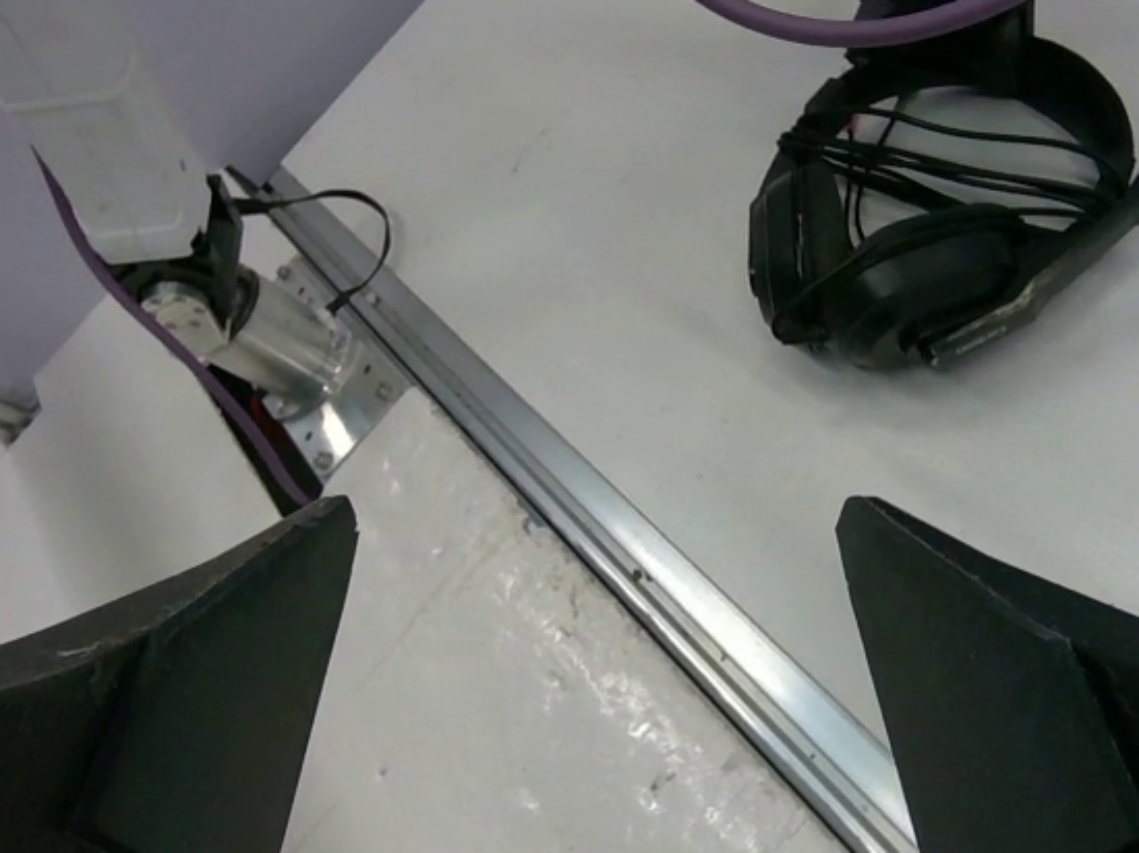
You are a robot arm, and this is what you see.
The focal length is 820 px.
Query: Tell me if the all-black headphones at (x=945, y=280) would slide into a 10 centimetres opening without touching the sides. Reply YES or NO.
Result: NO
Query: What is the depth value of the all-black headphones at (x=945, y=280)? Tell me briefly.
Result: Approximately 33.1 centimetres.
